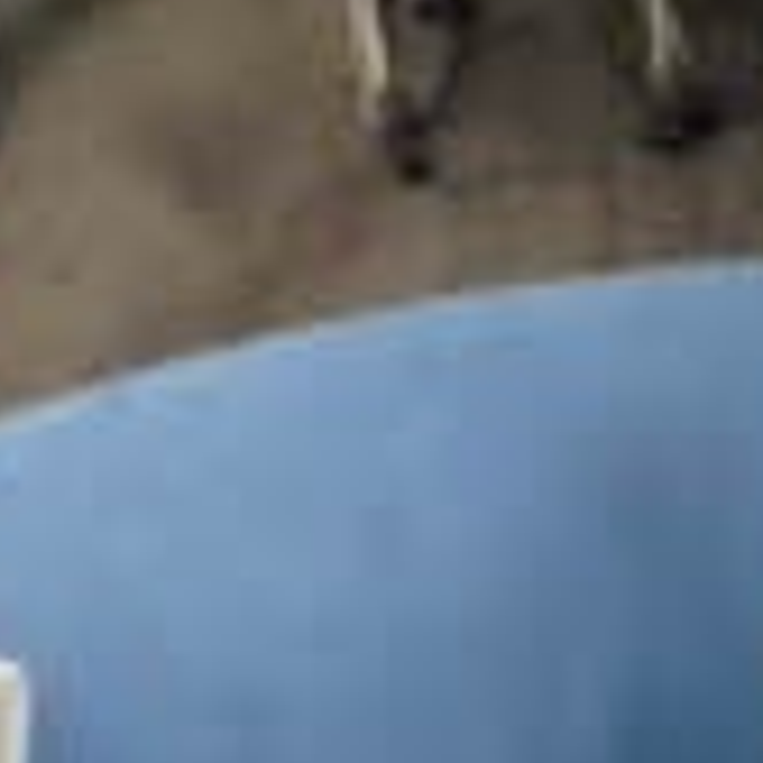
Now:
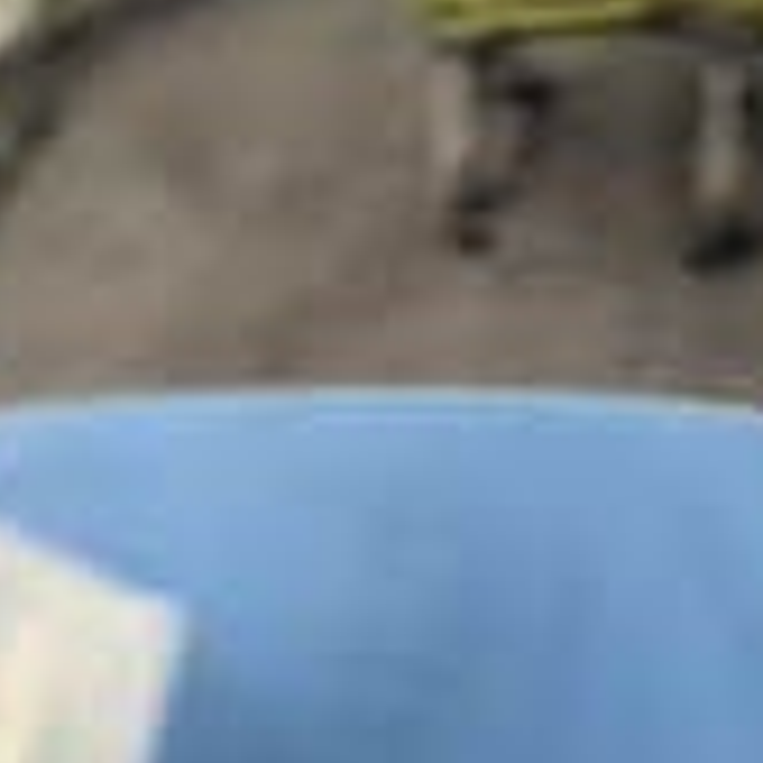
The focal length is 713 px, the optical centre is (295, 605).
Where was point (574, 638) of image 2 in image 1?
[448, 724]
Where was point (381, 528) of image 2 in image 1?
[214, 597]
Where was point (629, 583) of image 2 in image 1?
[513, 641]
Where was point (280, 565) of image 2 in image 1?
[121, 652]
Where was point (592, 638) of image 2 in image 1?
[471, 722]
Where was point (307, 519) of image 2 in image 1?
[141, 593]
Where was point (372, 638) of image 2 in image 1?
[220, 737]
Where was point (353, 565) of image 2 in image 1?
[191, 646]
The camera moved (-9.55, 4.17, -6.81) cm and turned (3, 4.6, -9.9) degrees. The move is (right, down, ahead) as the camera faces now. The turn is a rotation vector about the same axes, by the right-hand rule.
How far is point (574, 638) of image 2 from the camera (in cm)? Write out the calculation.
Same point in image 1: (448, 724)
Lens distortion: too large to triangulate
Estimated depth ≈ 29.0 cm
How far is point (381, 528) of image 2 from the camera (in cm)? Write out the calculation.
Same point in image 1: (214, 597)
Lens distortion: small
With the camera's turn undone = (214, 597) rotated by (-3, -4.6, 9.9) degrees = (155, 615)
Parallax in x = 155 - 381 = -226 px
Pixels from centre = 155 - 295 = -140 px
Depth = (focal length × move right - pixels from centre × move ahead) / parallax = (713 × (-9.55) - (-140) × (-6.81)) / (-226) = (-6809.15 - 953.4) / (-226) = -7762.55 / (-226) = 34.3 cm
